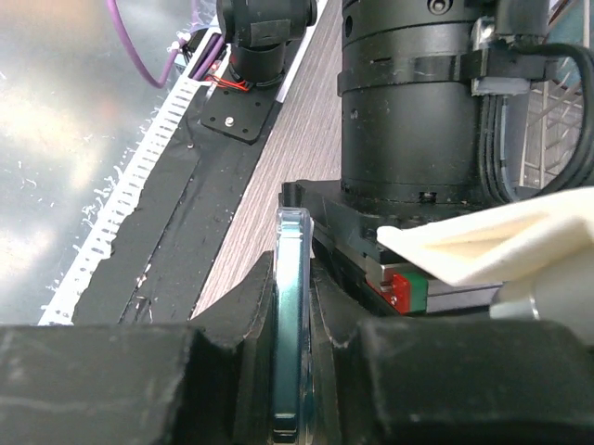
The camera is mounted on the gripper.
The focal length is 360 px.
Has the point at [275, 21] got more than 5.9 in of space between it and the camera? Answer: Yes.
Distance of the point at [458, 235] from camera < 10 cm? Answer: Yes.
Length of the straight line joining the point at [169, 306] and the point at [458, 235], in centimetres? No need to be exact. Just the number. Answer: 33
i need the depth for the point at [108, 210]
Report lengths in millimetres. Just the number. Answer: 374
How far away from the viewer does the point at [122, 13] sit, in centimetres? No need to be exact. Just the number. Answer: 46
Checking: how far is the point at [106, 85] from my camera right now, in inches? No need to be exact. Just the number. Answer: 17
